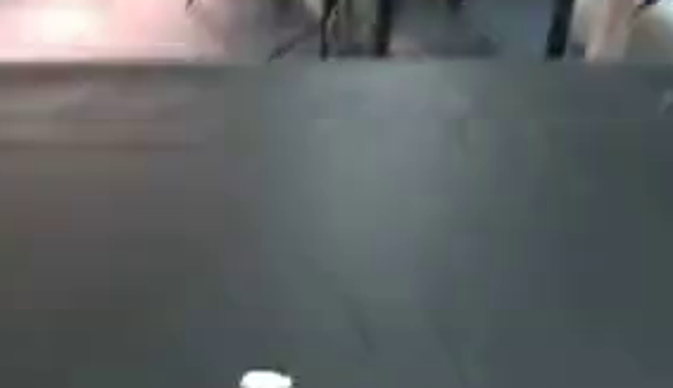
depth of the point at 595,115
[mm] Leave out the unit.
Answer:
423
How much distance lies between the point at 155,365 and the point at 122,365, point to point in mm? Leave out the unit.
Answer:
11
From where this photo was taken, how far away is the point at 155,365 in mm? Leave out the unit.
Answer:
243
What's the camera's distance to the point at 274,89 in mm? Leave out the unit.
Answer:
435
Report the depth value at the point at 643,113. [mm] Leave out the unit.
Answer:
427
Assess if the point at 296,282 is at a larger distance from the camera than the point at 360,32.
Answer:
no
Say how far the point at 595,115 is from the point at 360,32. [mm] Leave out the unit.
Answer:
2079
